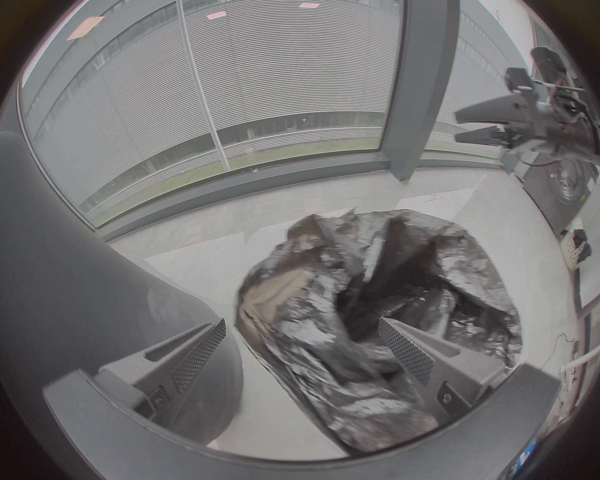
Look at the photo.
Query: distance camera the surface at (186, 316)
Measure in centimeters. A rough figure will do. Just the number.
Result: 17
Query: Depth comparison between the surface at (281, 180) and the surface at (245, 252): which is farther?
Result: surface at (281, 180)
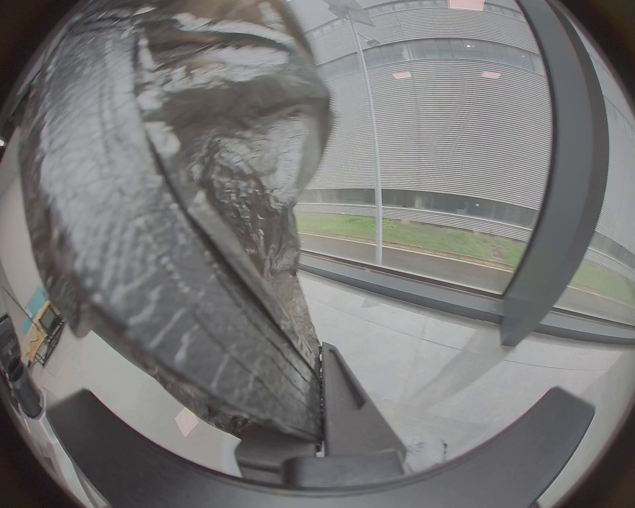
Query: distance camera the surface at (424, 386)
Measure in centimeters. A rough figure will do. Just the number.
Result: 33
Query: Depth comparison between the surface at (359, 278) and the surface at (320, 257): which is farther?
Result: surface at (320, 257)
